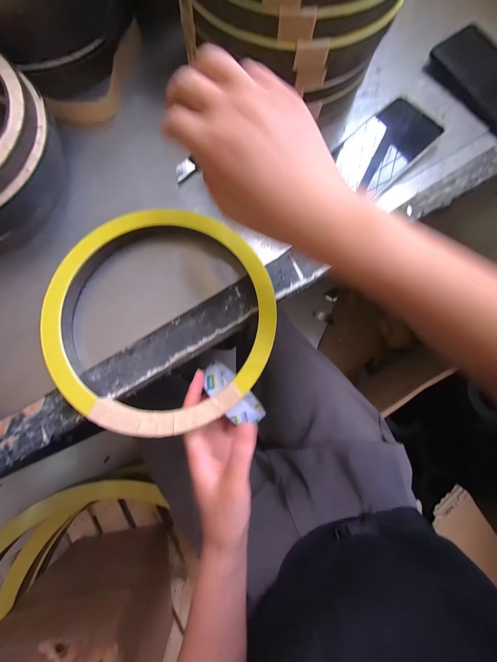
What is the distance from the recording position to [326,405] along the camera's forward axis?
1.336ft

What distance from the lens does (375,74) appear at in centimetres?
31.4

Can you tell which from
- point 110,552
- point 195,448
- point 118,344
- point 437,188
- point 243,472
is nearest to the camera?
point 243,472

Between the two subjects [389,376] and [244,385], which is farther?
[389,376]

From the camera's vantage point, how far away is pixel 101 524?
2.524ft

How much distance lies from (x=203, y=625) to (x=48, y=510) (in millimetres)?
816

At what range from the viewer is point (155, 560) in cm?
59.6

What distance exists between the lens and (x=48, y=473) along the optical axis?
1045mm

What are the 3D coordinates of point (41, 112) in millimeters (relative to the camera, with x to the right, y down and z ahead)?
(-216, -228, 241)

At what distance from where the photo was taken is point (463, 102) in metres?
0.31

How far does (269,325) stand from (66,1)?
403 mm

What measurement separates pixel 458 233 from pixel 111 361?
2.895ft

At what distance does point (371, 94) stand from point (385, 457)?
514mm

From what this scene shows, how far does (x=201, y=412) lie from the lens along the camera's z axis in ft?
0.70

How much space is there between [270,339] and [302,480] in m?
0.24

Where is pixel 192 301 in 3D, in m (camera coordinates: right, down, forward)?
(-0.061, -0.032, 0.252)

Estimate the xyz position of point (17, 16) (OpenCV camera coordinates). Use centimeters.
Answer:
(-23.2, -31.6, 23.2)

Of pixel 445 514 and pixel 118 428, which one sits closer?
pixel 118 428

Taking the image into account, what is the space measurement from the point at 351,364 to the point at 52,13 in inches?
44.14

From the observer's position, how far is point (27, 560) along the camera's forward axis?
660 mm

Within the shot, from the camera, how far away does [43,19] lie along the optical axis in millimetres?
242

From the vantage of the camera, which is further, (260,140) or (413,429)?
(413,429)

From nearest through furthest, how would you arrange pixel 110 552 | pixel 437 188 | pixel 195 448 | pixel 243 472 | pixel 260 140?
1. pixel 260 140
2. pixel 243 472
3. pixel 195 448
4. pixel 437 188
5. pixel 110 552
